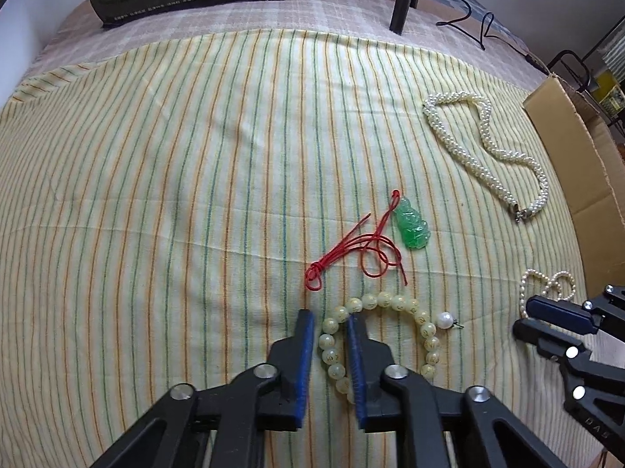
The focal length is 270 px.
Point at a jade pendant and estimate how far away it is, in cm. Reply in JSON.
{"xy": [411, 228], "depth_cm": 14.3}
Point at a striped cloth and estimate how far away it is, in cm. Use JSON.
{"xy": [150, 192], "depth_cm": 11.6}
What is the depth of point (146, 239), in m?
0.11
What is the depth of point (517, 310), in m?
0.15
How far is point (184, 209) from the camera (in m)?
0.12
